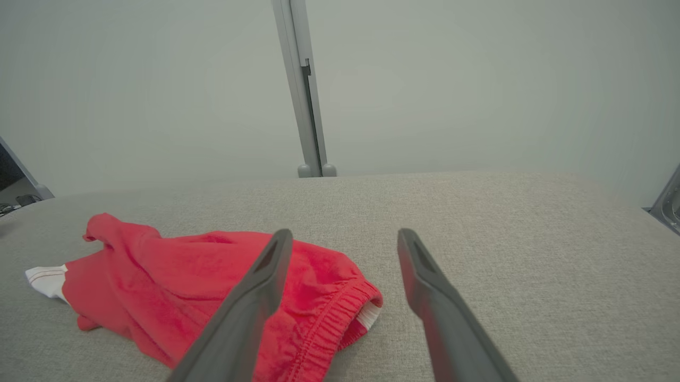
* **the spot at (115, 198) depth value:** 448 mm
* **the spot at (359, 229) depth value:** 296 mm
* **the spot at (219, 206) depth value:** 369 mm
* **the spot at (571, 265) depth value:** 236 mm
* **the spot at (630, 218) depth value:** 287 mm
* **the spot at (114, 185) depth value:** 854 mm
